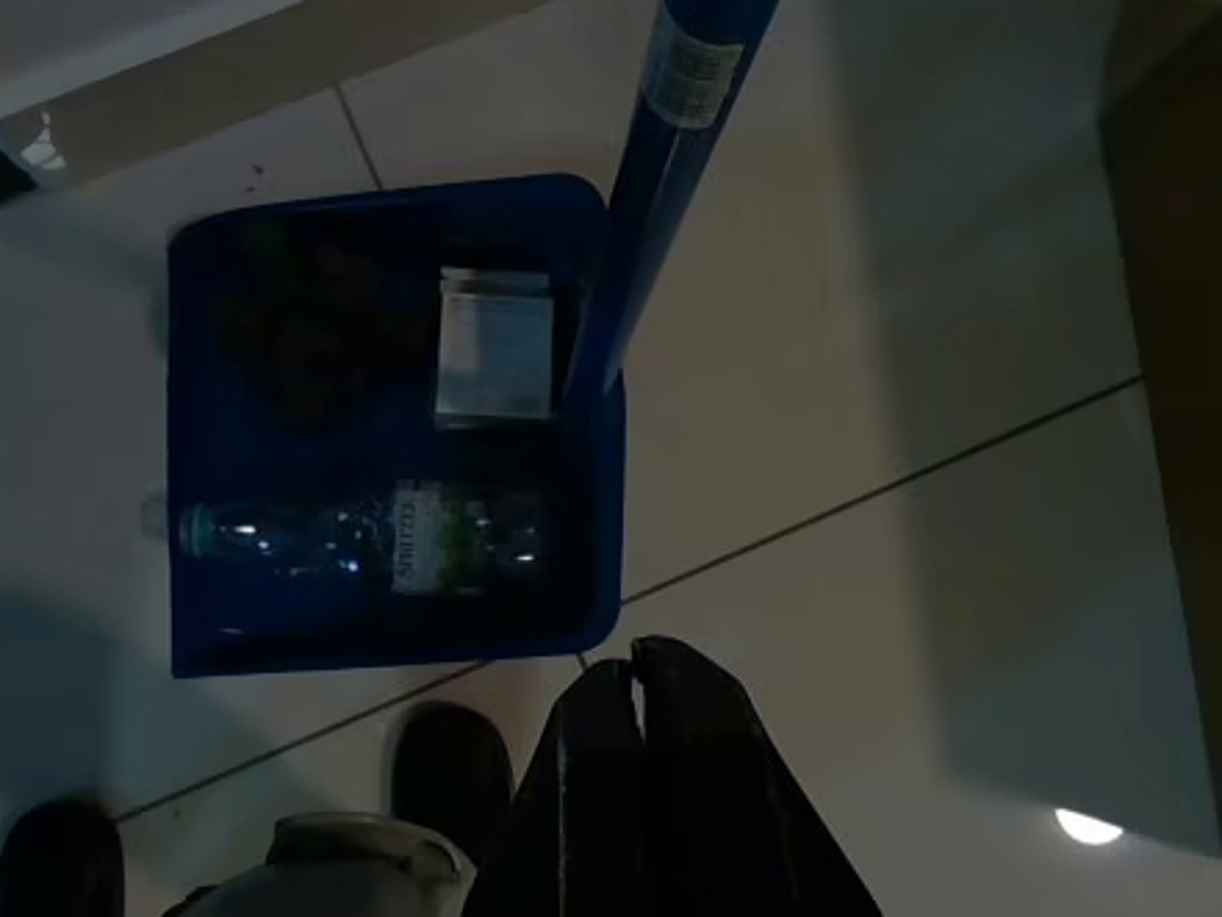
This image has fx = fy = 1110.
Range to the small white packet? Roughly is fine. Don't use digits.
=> sixty-five centimetres
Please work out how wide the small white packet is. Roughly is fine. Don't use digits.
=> seven centimetres
